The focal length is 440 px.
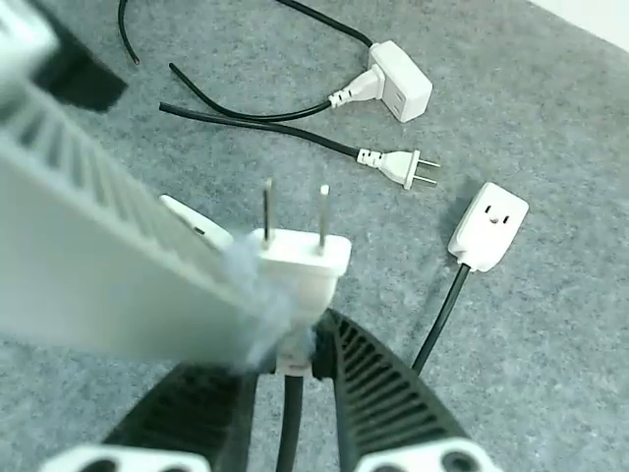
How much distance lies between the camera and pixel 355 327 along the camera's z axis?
115 mm

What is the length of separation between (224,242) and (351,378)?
157mm

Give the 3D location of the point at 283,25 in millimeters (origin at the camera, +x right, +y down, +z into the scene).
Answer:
(-32, -159, 335)

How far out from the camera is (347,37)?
0.33 m

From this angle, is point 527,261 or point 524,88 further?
point 524,88

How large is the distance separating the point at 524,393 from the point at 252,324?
209mm

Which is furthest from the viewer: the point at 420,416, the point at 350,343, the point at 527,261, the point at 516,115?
the point at 516,115

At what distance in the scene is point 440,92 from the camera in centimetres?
32.0

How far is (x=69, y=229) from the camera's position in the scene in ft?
0.15

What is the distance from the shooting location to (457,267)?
0.869ft

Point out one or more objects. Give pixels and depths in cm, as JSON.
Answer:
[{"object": "white single-outlet socket", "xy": [487, 227], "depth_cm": 25.5}, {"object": "white two-prong plug", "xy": [296, 260], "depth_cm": 9.4}, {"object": "white block fitting", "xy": [399, 89], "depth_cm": 28.6}, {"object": "loose two-prong plug", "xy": [399, 164], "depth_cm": 28.0}]

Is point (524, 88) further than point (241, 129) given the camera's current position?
Yes

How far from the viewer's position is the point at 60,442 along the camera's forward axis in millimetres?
212

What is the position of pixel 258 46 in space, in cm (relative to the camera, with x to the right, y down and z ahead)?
(-4.8, -13.9, 32.4)

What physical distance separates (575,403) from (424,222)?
128 millimetres

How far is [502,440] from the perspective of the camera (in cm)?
22.7

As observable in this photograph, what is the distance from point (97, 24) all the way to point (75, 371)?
0.24 m

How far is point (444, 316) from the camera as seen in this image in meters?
0.24
